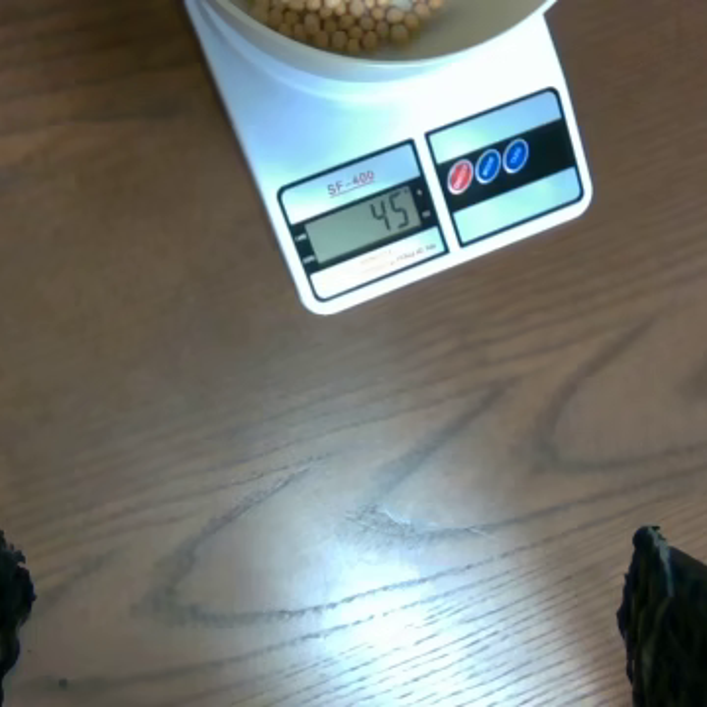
Pointing the fingers straight at the scale at x=419, y=167 calls for a shift of 4.0 cm to the right and 2.0 cm up.
Ignoring sideways offset, the scale at x=419, y=167 is ahead of the fingertips along the gripper's axis by 22.8 cm.
